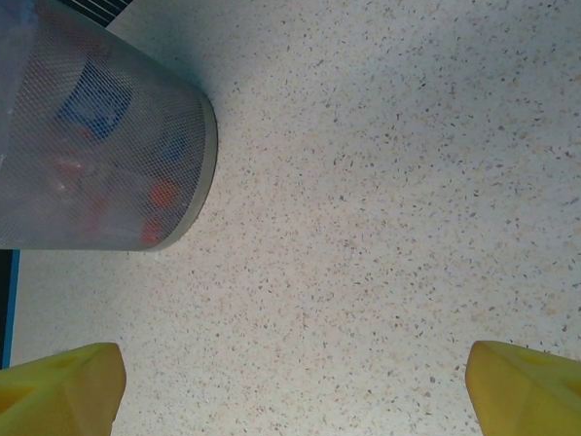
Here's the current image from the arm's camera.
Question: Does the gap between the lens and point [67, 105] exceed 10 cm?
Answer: Yes.

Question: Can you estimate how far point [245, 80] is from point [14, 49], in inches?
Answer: 8.1 in.

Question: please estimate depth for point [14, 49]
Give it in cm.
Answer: 24.7 cm.

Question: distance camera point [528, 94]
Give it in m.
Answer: 0.234 m.

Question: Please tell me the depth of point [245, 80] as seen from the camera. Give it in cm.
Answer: 39.8 cm.

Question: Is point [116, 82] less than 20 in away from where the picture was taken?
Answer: Yes.

